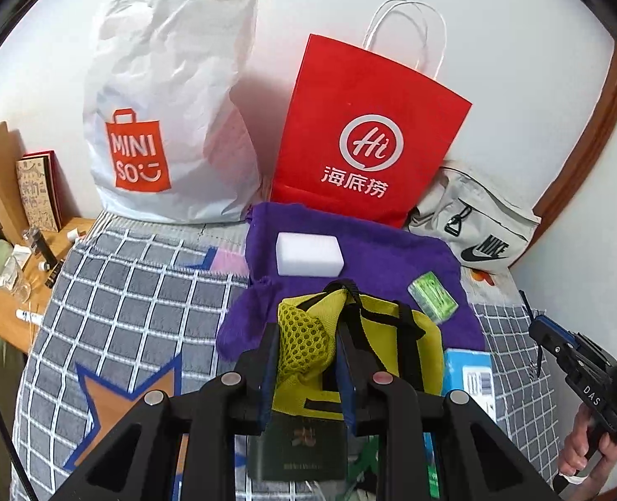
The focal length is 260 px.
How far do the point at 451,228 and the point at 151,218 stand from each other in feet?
1.57

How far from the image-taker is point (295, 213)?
1.175 feet

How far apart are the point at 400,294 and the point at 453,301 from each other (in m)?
0.09

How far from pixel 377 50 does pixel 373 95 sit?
138 millimetres

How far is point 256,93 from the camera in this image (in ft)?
1.13

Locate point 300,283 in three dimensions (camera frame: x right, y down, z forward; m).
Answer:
(-0.010, 0.042, 0.320)

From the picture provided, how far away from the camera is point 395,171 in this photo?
337 millimetres

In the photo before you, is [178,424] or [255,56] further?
[255,56]

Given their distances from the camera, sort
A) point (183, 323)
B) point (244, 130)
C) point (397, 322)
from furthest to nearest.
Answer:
point (244, 130) → point (183, 323) → point (397, 322)

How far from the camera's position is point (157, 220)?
30.6 centimetres

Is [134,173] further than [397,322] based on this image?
Yes

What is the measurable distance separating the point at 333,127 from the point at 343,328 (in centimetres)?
26.7

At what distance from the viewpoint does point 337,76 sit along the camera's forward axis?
245mm

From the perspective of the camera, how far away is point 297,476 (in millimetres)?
134

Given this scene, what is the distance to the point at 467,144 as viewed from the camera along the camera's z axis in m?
0.42

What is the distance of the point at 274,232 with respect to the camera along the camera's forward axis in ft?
1.13

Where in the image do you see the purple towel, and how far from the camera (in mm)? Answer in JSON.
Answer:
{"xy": [376, 247], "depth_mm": 403}

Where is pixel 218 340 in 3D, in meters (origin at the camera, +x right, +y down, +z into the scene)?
(-0.086, 0.084, 0.223)
